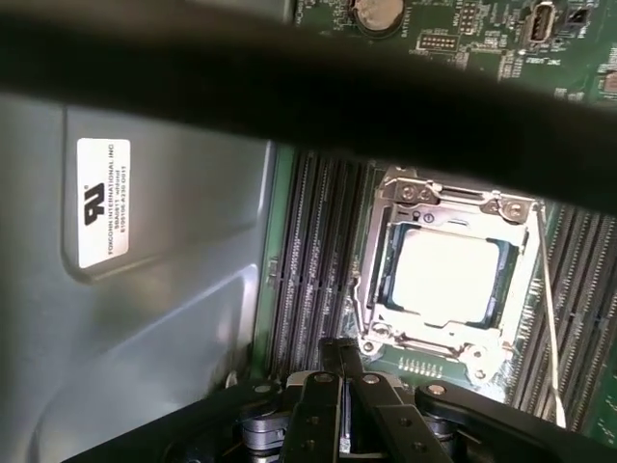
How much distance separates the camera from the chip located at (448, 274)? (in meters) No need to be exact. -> approximately 0.18 m
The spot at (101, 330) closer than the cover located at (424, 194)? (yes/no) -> yes
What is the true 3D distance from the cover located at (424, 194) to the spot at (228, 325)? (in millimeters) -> approximately 115 mm
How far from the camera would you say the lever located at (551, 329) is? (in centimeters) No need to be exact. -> approximately 17 cm
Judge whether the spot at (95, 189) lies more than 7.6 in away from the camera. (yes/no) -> no
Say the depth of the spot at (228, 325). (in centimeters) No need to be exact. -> approximately 19 cm
